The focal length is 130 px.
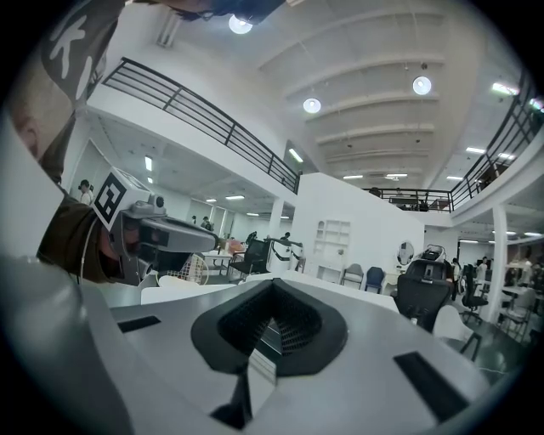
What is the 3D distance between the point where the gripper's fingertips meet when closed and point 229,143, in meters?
3.199

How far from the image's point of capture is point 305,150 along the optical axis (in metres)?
4.652

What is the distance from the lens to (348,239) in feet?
10.302

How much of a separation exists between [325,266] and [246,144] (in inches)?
145.21

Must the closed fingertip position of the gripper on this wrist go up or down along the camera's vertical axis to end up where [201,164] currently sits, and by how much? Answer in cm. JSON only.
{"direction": "up", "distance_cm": 135.5}

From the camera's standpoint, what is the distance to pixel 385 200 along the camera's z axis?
388.9cm

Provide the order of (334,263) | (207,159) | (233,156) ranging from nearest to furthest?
(207,159), (233,156), (334,263)

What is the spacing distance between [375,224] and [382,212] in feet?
1.277

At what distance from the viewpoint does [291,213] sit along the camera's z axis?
4.995m

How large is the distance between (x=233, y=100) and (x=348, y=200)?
4.081m

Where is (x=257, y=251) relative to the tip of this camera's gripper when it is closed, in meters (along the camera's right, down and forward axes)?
(-0.356, 0.809, 2.935)

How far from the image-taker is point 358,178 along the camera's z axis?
613.7 cm

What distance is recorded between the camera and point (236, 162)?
106.54 inches

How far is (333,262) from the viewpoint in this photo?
313.5 centimetres

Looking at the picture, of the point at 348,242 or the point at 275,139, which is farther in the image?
the point at 275,139

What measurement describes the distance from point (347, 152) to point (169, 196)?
821.7 centimetres

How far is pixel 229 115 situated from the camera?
246.7 cm

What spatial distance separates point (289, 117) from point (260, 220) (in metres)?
4.573

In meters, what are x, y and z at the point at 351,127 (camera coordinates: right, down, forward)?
(2.953, -3.371, 3.802)

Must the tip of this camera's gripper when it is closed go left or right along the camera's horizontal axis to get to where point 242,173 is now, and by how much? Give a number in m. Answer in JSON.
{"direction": "left", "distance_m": 0.696}

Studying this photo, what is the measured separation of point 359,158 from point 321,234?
4.446 metres

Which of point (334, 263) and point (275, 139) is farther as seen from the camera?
point (275, 139)

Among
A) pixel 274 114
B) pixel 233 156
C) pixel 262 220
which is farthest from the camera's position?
pixel 262 220

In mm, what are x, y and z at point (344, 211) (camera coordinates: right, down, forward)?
(2029, -128, 3354)

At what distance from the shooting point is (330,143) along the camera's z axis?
4.916 metres

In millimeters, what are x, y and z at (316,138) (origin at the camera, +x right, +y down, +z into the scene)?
(1881, -3383, 4872)

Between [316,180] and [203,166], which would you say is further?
[316,180]
